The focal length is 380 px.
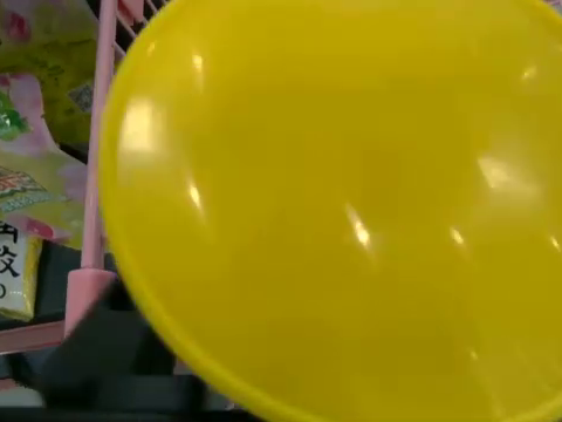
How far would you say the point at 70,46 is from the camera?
0.965ft

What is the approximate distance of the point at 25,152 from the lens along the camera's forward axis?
9.67 inches

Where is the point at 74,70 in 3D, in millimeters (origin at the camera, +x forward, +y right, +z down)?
(314, -169, -115)

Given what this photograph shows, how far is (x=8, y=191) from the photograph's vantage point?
0.995 ft

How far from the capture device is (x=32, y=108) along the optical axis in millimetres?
226

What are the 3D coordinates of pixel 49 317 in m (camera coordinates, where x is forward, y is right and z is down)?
(0.396, -0.239, 0.109)

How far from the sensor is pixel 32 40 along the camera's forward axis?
0.29m

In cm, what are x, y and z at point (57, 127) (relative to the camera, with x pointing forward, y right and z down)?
(35.8, -20.8, -7.8)

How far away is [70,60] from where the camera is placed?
304mm

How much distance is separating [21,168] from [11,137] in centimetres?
2.8

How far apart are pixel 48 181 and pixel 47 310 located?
0.19 m

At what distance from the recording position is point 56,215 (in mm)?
320

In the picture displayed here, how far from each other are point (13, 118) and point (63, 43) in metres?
0.09

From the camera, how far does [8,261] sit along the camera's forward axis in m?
0.40

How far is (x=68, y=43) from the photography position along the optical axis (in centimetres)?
29.2
